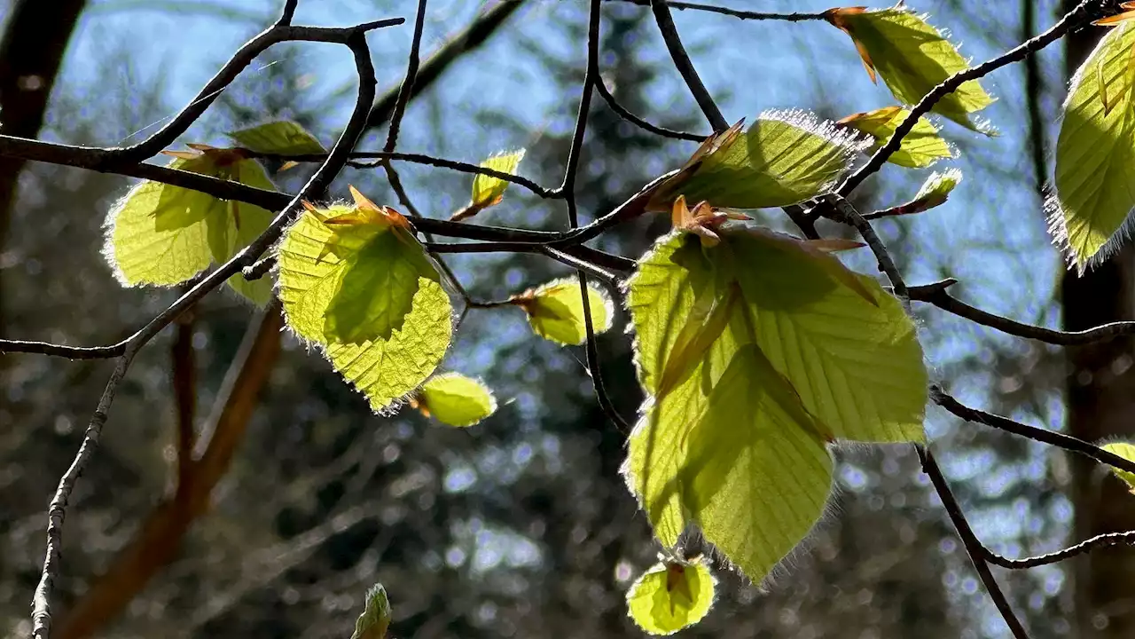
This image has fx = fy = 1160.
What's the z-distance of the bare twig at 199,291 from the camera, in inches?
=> 8.7 in
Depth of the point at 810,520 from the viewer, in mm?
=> 185 mm
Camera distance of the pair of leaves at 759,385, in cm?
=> 18.2 cm
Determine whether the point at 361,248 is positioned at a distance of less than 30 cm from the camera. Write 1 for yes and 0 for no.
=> 1
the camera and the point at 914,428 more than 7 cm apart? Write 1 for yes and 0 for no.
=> 1
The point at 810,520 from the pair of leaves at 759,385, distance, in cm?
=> 2.4 cm
